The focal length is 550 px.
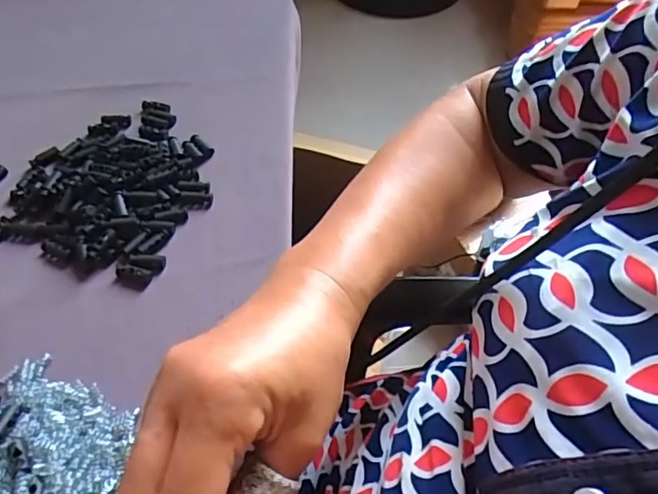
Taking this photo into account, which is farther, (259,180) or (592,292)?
(259,180)

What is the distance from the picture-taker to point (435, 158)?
323mm

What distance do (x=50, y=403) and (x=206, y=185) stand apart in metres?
0.190

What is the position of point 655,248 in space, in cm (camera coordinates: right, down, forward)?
(12.1, 0.1, 20.2)

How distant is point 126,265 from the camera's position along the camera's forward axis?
383 mm

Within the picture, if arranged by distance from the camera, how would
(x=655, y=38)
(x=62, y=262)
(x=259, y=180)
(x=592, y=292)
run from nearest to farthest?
(x=592, y=292) < (x=655, y=38) < (x=62, y=262) < (x=259, y=180)

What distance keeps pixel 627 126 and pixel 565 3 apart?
1352 millimetres

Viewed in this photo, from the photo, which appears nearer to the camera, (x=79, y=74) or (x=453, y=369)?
(x=453, y=369)

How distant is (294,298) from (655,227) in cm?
14.7

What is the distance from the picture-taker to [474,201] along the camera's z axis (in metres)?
0.345

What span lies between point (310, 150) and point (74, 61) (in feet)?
1.248

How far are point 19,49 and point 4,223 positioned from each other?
1.018 ft

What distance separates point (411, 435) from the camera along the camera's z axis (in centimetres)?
27.5

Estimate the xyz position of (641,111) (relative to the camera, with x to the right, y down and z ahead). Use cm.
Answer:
(12.7, -5.5, 22.1)

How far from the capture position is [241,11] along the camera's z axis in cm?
58.8

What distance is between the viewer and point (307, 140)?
2.970 feet

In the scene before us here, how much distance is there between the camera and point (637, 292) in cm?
19.5

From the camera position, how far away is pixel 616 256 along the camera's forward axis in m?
0.208

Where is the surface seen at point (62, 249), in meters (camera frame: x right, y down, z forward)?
(-0.191, 0.002, 0.392)

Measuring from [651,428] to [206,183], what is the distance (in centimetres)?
34.4

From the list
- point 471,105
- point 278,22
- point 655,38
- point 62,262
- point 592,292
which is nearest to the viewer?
point 592,292

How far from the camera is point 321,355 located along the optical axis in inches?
8.90

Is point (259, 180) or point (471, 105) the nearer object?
point (471, 105)
